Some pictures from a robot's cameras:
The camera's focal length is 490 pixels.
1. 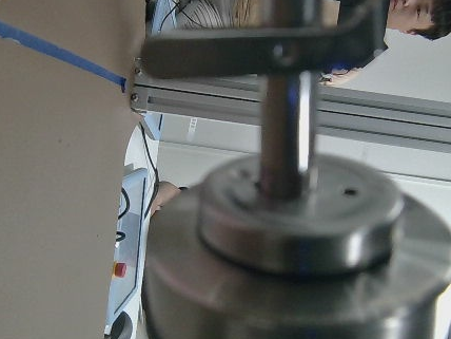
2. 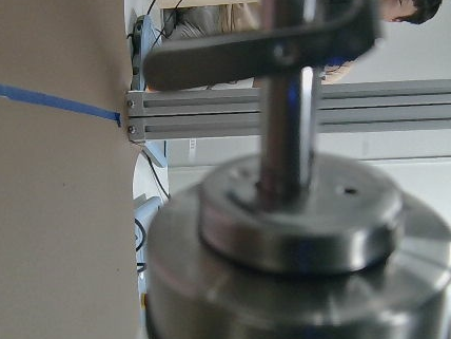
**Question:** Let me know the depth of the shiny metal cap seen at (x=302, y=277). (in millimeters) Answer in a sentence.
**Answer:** The depth is 133 millimeters.

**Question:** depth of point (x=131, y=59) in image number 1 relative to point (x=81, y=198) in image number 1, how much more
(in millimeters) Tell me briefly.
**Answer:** 97 millimeters behind.

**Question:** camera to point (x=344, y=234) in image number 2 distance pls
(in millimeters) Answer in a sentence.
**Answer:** That's 131 millimeters.

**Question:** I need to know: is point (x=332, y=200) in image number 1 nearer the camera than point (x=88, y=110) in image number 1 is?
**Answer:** Yes

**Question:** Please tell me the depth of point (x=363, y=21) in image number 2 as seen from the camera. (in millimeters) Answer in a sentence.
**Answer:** I'd say 133 millimeters.

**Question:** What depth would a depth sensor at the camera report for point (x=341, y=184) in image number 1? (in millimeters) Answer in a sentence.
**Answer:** It's roughly 163 millimeters from the lens.

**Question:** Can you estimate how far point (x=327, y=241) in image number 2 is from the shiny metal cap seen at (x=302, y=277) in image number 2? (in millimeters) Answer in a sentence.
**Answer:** That's roughly 12 millimeters.

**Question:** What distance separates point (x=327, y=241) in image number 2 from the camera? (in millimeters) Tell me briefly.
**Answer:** 130 millimeters from the camera.

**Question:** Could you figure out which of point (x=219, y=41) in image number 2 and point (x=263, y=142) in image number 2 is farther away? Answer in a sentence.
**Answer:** Point (x=263, y=142) in image number 2 is farther.

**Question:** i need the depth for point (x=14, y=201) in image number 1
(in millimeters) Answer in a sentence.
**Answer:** The depth is 371 millimeters.

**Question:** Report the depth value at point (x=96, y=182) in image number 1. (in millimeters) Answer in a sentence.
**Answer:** Point (x=96, y=182) in image number 1 sits about 555 millimeters away.

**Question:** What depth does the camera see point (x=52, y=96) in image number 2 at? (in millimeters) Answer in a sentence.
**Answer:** I'd estimate 433 millimeters.

